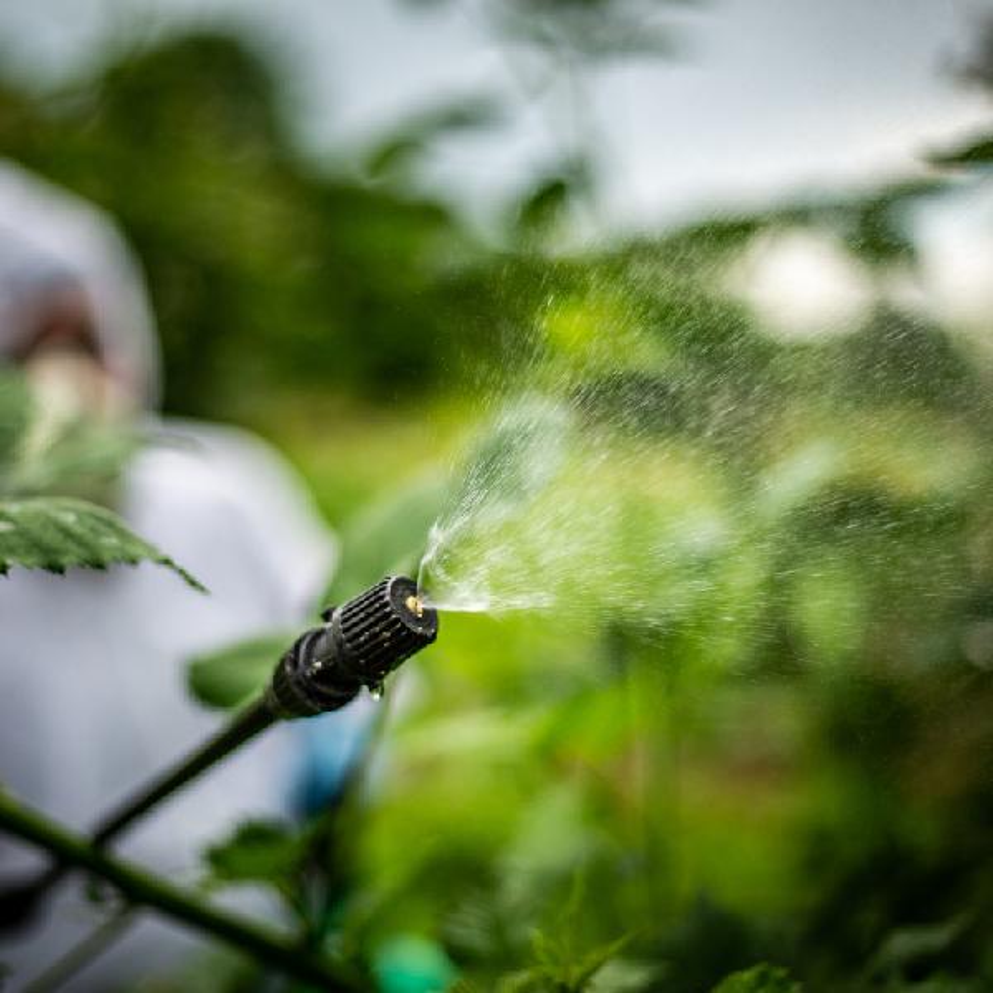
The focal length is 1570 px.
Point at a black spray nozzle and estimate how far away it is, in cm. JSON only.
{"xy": [353, 649], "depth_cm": 42.3}
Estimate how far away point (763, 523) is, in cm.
48.4
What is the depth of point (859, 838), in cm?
61.8
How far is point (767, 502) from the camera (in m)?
0.487
